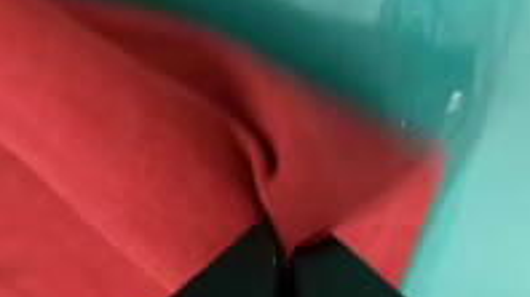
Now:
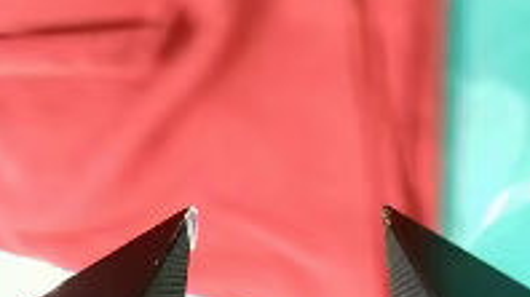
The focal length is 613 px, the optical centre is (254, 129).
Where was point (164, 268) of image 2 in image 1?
on the gripper
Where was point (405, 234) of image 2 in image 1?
on the gripper
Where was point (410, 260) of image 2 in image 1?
on the gripper
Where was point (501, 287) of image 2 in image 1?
on the gripper
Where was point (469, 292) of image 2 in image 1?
on the gripper
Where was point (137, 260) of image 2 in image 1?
on the gripper
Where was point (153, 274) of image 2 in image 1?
on the gripper
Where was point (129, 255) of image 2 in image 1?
on the gripper
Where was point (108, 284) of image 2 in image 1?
on the gripper
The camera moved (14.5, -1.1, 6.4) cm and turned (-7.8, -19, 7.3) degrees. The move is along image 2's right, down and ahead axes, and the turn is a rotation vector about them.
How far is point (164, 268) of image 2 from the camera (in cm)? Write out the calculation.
Same point in image 1: it moves with the camera, so can't triangulate
Depth ≈ 13.7 cm
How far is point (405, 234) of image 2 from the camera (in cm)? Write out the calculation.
Same point in image 1: it moves with the camera, so can't triangulate
Depth ≈ 15.1 cm
